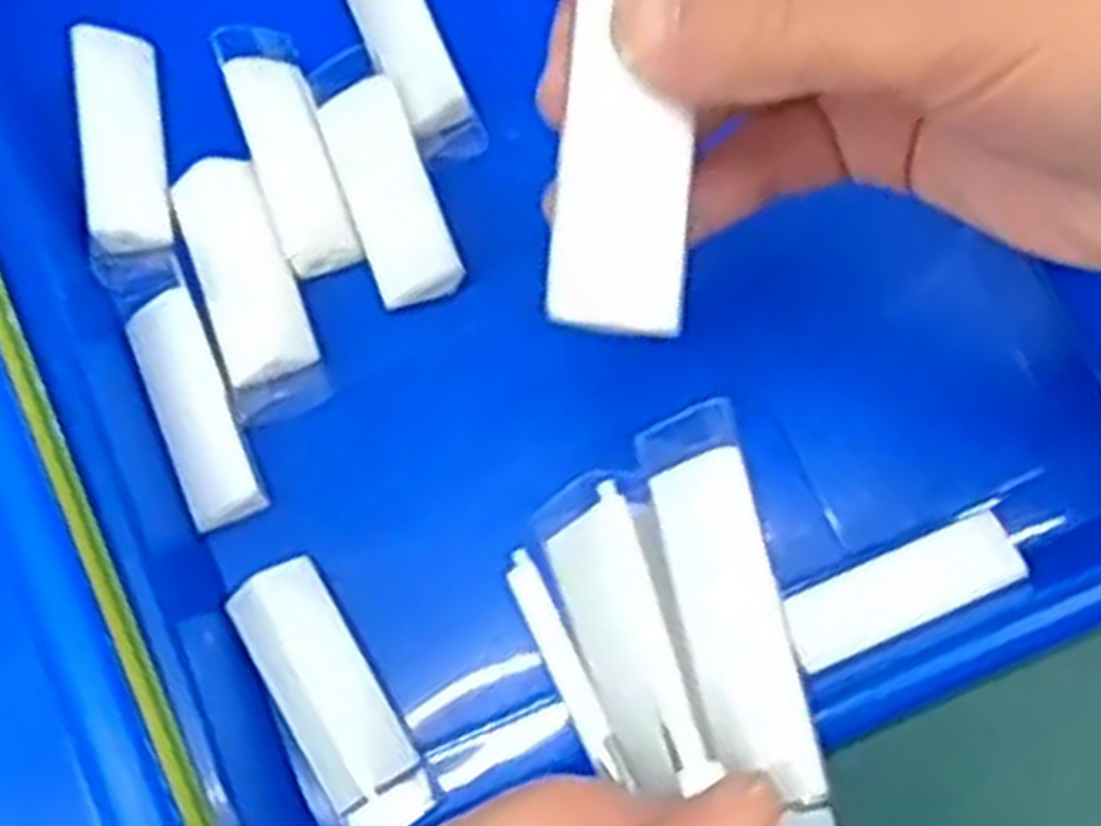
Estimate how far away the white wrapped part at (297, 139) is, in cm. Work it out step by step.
Edges: (248, 29), (329, 275)
True span ~ 6.4 cm
Apparent span = sqrt((329 - 248)**2 + (275 - 29)**2) = 259 px
Focal length ~ 1440 px
Depth = focal length * true span / apparent span = 1440 * 6.4 / 259 = 35.6 cm
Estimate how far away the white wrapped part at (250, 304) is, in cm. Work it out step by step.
Edges: (204, 159), (287, 405)
True span ~ 6.3 cm
Apparent span = sqrt((287 - 204)**2 + (405 - 159)**2) = 260 px
Depth = focal length * true span / apparent span = 1440 * 6.3 / 260 = 34.9 cm
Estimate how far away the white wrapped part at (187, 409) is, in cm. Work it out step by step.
Edges: (152, 298), (235, 522)
True span ~ 5.6 cm
Apparent span = sqrt((235 - 152)**2 + (522 - 298)**2) = 239 px
Depth = focal length * true span / apparent span = 1440 * 5.6 / 239 = 33.7 cm
